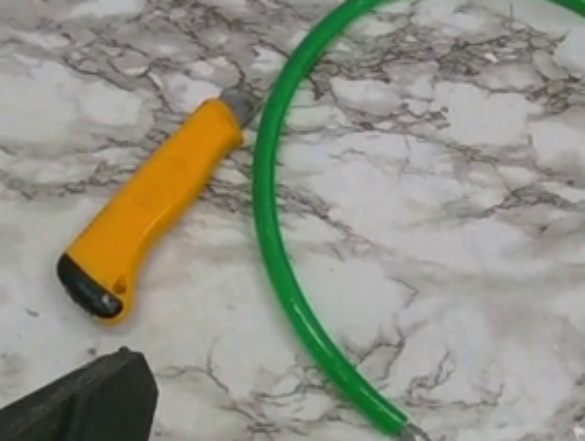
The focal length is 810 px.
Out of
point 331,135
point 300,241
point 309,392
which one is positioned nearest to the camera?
point 309,392

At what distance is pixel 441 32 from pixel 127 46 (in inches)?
7.01

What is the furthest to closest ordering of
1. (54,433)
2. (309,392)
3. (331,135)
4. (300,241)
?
(331,135) > (300,241) > (309,392) > (54,433)

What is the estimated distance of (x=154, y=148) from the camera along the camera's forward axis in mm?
433

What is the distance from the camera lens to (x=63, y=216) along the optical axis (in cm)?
41.3

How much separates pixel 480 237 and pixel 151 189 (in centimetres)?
17.0

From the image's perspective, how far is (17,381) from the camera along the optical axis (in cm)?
37.9

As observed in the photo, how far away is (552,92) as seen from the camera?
1.550 feet

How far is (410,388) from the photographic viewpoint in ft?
1.28

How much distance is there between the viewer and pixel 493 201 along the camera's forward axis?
438 millimetres

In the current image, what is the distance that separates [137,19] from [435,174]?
7.18 inches

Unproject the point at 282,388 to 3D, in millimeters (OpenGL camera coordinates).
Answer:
(-4, -80, -387)

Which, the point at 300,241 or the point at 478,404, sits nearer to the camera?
the point at 478,404

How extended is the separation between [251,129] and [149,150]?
0.05 metres

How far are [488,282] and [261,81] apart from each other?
165mm

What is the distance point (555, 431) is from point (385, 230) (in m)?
0.14

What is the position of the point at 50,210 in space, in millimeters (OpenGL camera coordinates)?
(-115, 4, -414)

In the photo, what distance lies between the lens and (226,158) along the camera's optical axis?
17.06 inches

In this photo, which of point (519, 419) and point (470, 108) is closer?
point (519, 419)

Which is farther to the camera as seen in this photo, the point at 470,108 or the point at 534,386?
the point at 470,108

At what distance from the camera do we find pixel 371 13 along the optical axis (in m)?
0.48

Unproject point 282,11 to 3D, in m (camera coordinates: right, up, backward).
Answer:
(-0.004, 0.119, -0.476)

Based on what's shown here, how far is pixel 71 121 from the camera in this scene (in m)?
0.43
